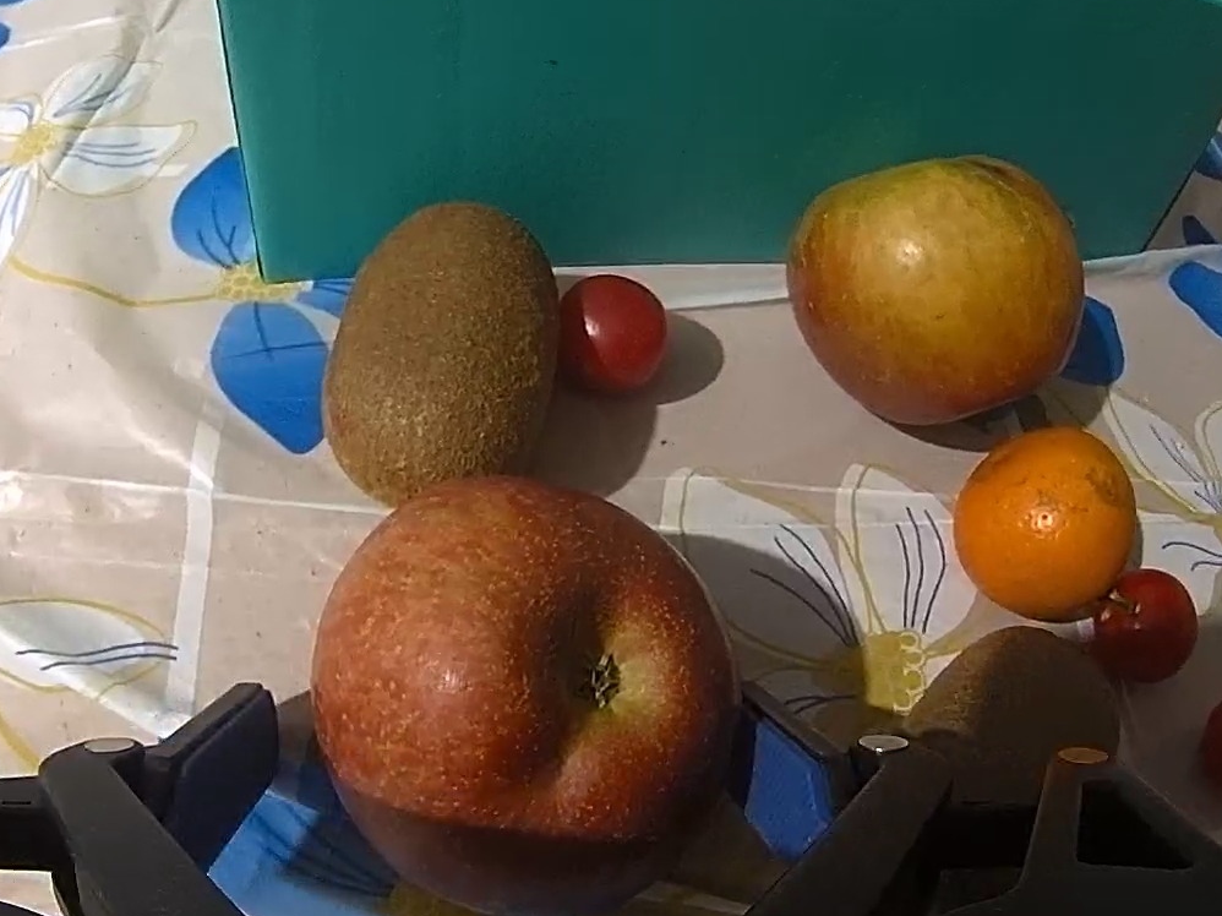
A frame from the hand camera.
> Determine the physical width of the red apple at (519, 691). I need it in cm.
5.8 centimeters
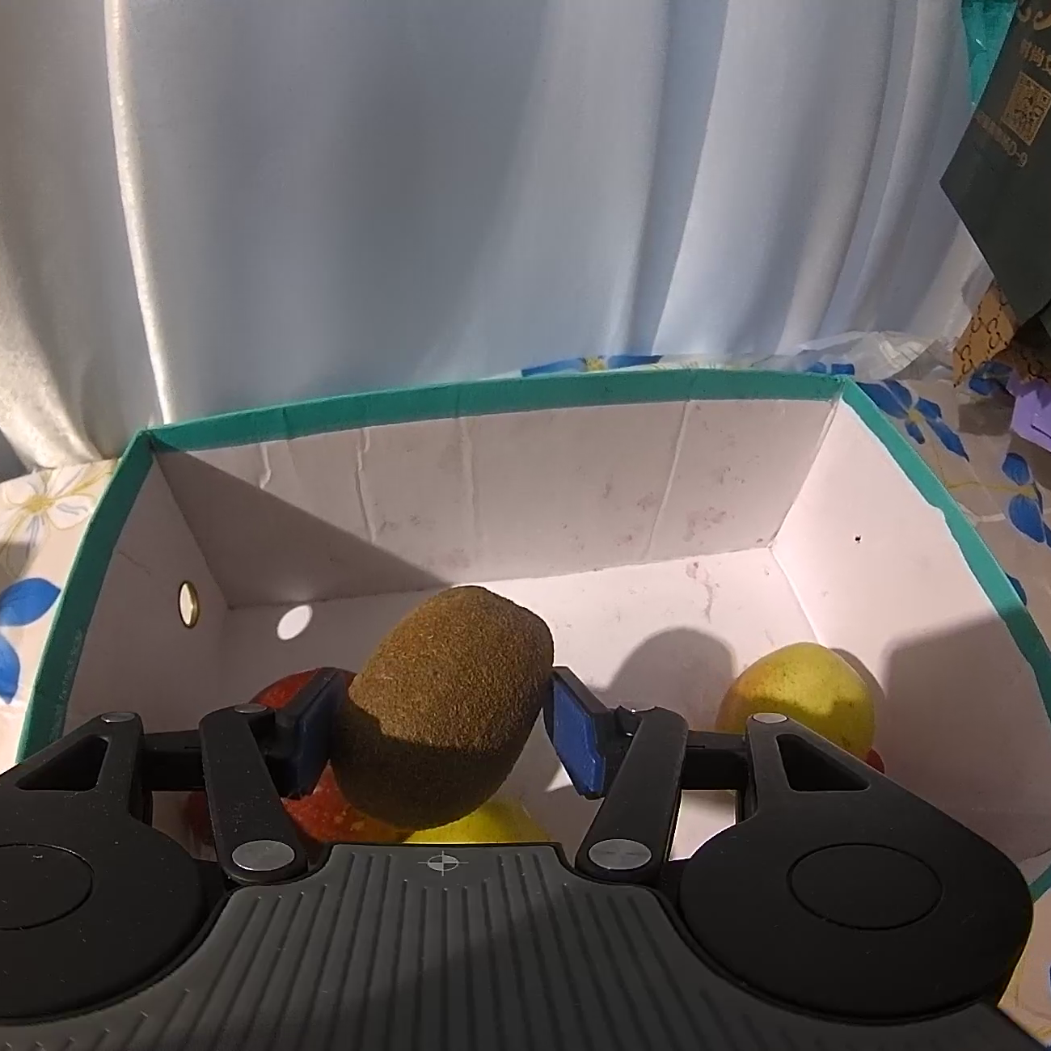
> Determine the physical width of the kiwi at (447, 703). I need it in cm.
4.0 centimeters
